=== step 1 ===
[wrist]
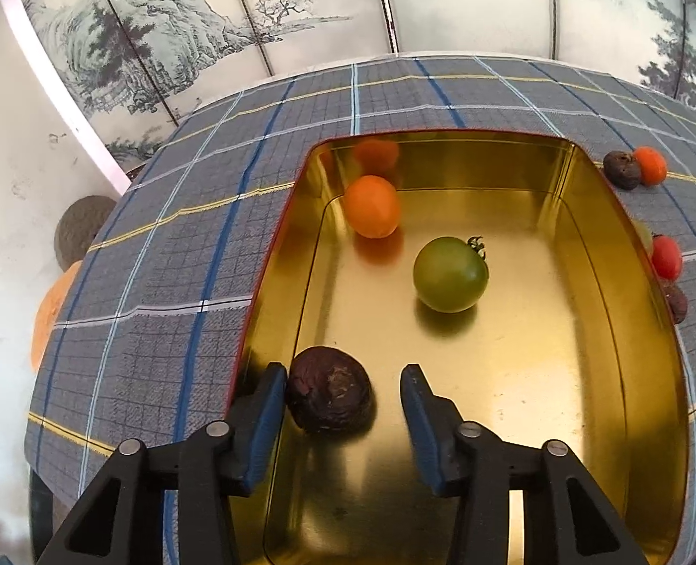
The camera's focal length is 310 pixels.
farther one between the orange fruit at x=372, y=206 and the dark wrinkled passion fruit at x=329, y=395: the orange fruit
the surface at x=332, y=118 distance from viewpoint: 12 inches
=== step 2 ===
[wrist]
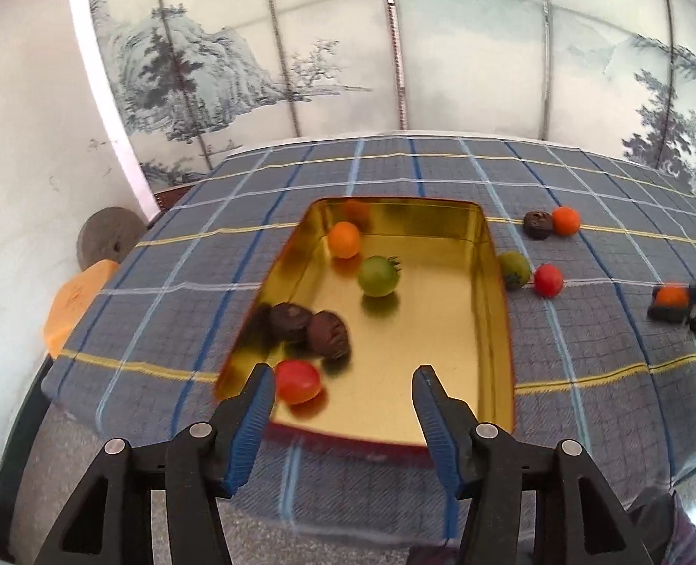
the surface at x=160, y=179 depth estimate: 56 inches
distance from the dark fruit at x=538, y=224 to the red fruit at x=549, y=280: 4 inches
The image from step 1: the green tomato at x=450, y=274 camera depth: 5 inches
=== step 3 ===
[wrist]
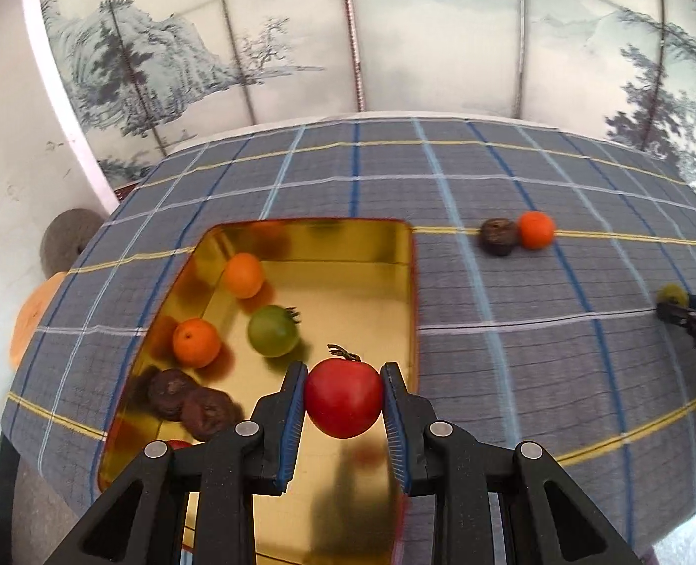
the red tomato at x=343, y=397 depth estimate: 4 inches
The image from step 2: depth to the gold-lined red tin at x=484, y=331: 9 inches
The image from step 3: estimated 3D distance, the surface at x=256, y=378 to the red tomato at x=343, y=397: 5 inches
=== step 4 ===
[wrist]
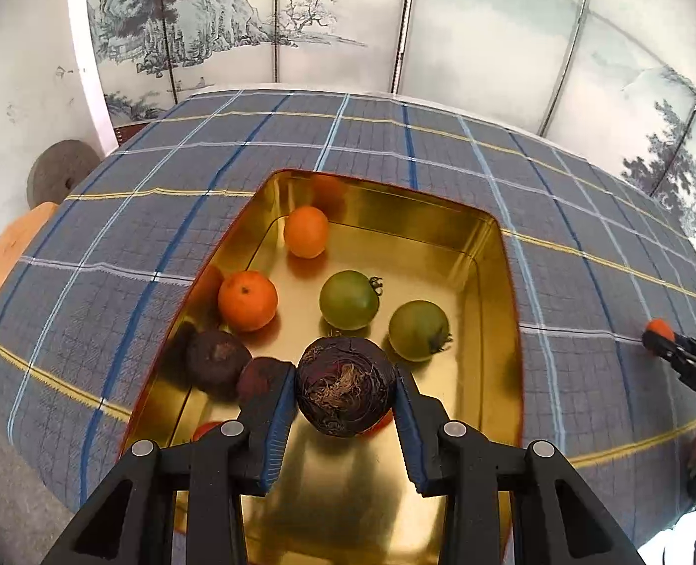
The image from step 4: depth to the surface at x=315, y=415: 4 inches
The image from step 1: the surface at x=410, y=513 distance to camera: 4 inches
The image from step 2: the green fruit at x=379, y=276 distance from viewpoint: 10 inches
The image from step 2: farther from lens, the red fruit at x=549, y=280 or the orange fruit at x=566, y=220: the orange fruit
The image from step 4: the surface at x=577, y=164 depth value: 18 inches
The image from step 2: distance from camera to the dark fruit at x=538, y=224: 12 inches
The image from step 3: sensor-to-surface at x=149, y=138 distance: 43 inches
